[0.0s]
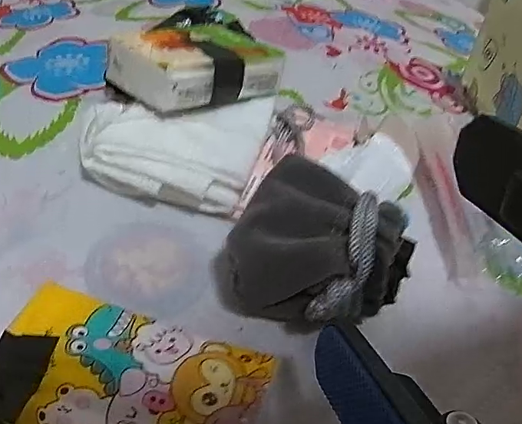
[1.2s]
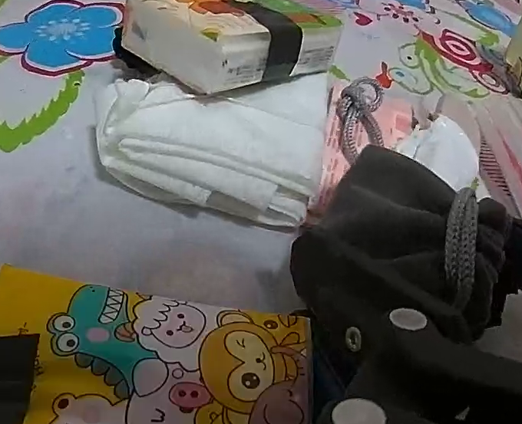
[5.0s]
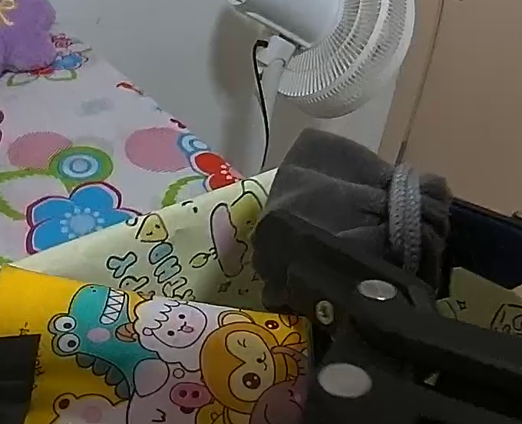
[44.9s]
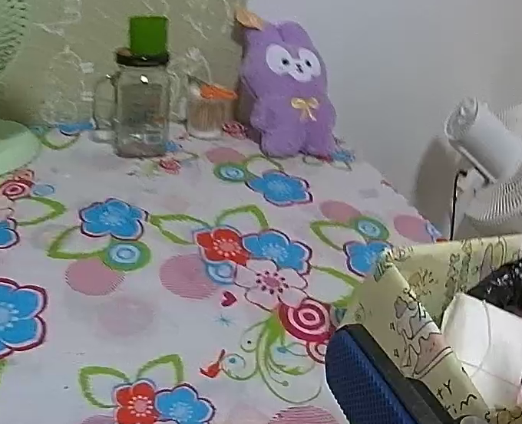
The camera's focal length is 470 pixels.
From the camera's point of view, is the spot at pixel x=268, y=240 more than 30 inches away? Nope.
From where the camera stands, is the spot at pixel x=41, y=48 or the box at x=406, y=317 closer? The box at x=406, y=317.
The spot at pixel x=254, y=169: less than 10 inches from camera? Nope.
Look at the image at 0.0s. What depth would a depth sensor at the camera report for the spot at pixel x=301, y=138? About 8.9 inches.
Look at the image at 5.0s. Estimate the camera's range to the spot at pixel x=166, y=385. About 3.4 inches.
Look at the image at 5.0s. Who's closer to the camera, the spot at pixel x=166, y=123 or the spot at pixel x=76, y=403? The spot at pixel x=76, y=403.
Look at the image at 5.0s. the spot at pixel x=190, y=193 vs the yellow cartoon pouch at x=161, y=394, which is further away The spot at pixel x=190, y=193.
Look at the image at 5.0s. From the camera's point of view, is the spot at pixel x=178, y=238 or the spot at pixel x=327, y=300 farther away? The spot at pixel x=178, y=238.
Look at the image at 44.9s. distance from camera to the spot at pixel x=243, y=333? About 14.8 inches.
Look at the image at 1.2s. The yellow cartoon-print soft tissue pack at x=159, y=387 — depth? About 3.4 inches.
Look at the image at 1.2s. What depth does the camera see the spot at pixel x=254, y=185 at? About 5.7 inches.
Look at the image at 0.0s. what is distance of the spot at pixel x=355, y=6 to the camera About 17.5 inches.
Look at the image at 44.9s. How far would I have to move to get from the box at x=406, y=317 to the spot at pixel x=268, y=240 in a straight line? About 9.1 inches.
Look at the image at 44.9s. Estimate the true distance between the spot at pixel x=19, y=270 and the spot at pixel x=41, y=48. About 15.8 inches.
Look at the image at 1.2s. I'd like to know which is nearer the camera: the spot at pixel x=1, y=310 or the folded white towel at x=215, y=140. The spot at pixel x=1, y=310.
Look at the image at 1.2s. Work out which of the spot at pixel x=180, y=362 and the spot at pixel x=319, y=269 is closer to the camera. The spot at pixel x=180, y=362.
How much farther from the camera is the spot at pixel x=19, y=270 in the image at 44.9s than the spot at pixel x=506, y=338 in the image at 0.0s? 8.5 inches.
